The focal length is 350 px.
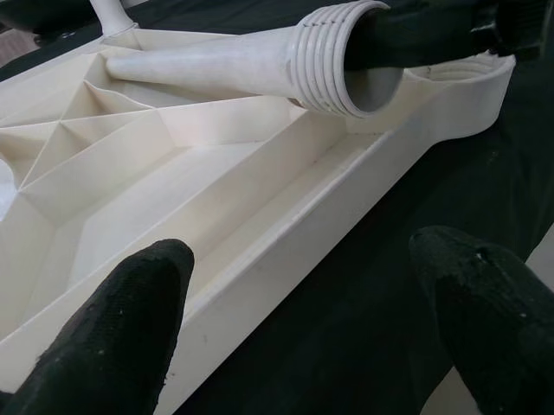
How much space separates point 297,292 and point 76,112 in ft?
0.889

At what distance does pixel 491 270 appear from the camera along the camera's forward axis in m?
0.071

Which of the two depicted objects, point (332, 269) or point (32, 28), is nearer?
point (332, 269)

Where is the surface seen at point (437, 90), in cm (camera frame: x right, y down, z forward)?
(8.1, -6.0, 18.1)

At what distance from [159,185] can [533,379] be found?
0.726ft

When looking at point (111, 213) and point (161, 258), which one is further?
point (111, 213)

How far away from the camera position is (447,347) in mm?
82

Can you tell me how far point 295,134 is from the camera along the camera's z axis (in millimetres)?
199

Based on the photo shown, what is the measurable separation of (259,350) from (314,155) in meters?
0.115

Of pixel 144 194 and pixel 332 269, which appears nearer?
pixel 332 269

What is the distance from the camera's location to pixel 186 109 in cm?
24.9

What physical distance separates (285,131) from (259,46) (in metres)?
0.048

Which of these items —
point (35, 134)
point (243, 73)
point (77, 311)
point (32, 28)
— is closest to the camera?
point (77, 311)

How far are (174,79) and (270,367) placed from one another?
0.246 m

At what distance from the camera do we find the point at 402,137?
176 millimetres

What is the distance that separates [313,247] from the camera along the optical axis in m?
0.158

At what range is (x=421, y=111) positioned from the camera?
180 mm

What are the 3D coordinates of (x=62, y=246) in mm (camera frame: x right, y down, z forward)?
(-130, 24, 212)

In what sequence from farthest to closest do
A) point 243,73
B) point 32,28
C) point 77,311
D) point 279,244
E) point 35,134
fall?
point 32,28 → point 35,134 → point 243,73 → point 279,244 → point 77,311

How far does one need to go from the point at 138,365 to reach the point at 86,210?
0.655 feet

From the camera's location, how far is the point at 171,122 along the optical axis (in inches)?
10.11

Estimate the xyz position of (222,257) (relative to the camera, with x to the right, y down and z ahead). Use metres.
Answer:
(-0.028, 0.024, 0.173)

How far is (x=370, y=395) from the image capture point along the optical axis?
14.3 cm
